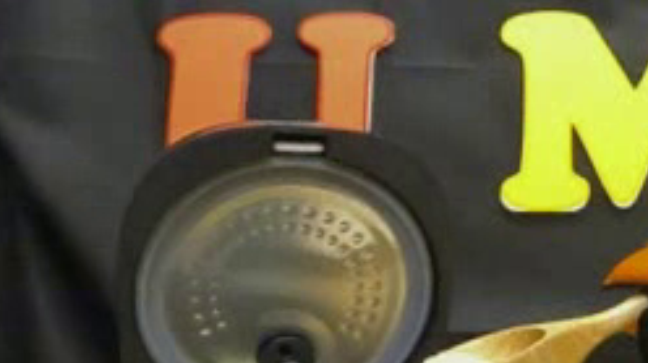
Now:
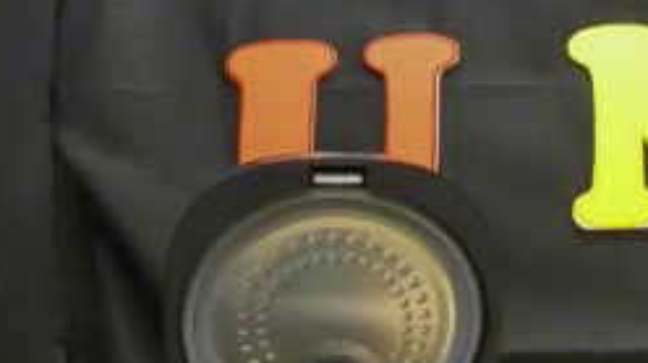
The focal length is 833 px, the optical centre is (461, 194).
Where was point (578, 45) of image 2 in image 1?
[512, 30]
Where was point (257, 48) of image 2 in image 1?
[191, 20]
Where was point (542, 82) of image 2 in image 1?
[474, 65]
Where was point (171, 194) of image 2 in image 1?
[98, 163]
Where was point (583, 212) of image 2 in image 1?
[511, 195]
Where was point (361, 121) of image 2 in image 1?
[293, 96]
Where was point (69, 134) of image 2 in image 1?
out of view
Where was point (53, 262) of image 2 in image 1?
out of view
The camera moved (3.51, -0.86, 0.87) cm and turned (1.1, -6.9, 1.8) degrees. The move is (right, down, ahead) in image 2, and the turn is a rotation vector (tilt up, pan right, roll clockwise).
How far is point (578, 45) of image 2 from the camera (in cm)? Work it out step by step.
In image 1: (512, 30)
Lens distortion: too large to triangulate
Depth by eye ≈ 101.2 cm
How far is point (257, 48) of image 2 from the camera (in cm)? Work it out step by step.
In image 1: (191, 20)
Lens distortion: too large to triangulate
Depth by eye ≈ 106.7 cm
